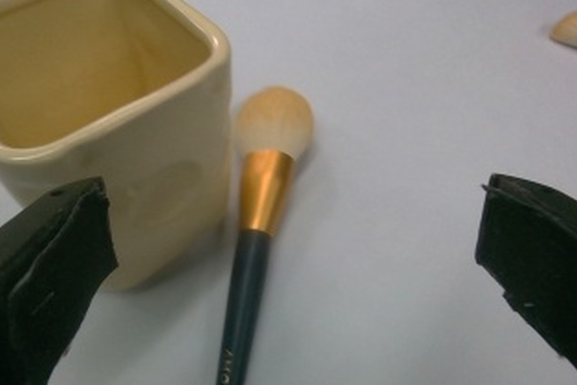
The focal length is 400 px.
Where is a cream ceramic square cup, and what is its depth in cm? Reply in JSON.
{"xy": [76, 65], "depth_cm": 17.4}
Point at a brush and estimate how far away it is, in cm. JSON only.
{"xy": [275, 121], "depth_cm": 22.2}
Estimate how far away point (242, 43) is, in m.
0.304
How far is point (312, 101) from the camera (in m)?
0.272
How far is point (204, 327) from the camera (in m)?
0.183
